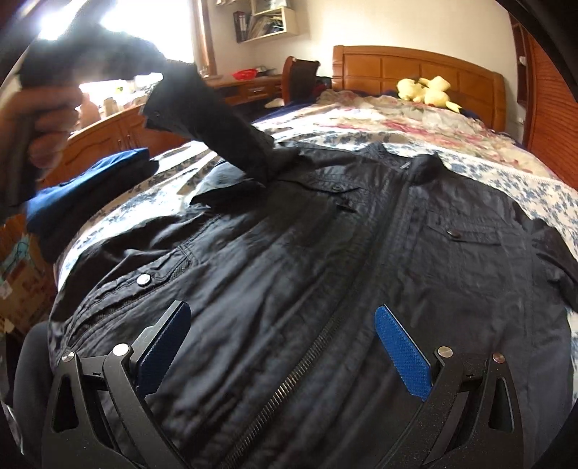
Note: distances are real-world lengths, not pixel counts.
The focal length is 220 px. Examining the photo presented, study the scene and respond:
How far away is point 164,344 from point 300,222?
199 millimetres

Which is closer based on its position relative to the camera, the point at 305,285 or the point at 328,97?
the point at 305,285

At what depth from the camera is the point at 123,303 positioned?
14.7cm

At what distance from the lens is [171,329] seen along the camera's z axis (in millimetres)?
85

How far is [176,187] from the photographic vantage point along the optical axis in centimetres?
38.9

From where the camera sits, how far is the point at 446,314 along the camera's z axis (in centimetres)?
13.2

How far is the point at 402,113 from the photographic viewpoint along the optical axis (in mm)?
1023

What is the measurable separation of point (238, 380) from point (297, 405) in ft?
0.115

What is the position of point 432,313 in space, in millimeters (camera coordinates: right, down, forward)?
(115, 57, 136)

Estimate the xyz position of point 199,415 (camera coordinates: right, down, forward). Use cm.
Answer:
(-4.4, 9.3, 8.3)

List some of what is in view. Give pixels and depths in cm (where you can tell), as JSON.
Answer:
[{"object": "wooden desk", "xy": [119, 130], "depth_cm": 77.0}, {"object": "cardboard box", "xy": [18, 271]}, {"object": "floral bedspread", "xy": [506, 173]}, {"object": "black zip jacket", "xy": [325, 252], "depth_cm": 20.9}, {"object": "headboard", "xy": [415, 68]}, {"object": "zipper", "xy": [299, 375], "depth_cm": 10.7}]

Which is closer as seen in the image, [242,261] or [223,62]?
[242,261]

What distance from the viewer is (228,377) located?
0.104 m

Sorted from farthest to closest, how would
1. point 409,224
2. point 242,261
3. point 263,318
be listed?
point 409,224 → point 242,261 → point 263,318

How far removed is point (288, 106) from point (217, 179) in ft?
3.445

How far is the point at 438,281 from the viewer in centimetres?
16.3

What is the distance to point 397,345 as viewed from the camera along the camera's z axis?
3.13 inches

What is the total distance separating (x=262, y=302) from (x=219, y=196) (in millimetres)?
191
